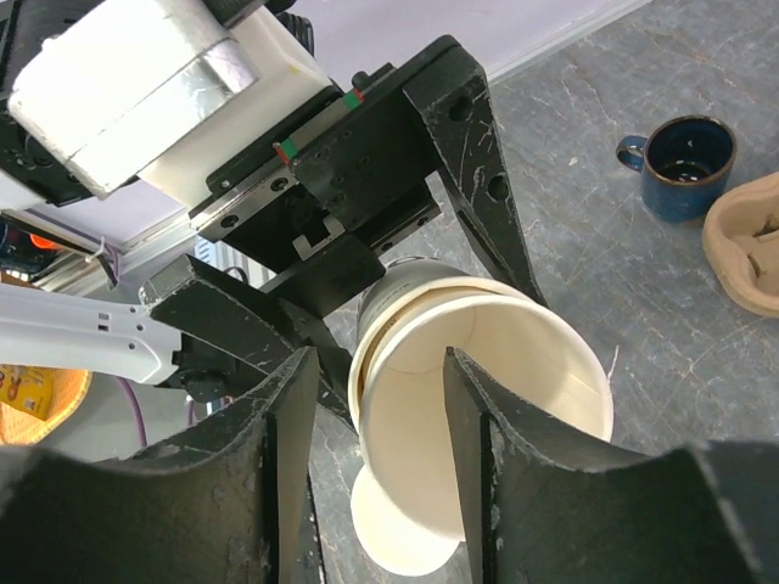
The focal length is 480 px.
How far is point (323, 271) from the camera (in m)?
0.197
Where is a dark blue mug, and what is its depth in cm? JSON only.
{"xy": [685, 161], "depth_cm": 42.4}
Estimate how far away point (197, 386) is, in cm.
45.2
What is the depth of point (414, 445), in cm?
17.1
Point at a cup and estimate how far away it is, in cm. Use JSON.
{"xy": [440, 307], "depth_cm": 14.1}
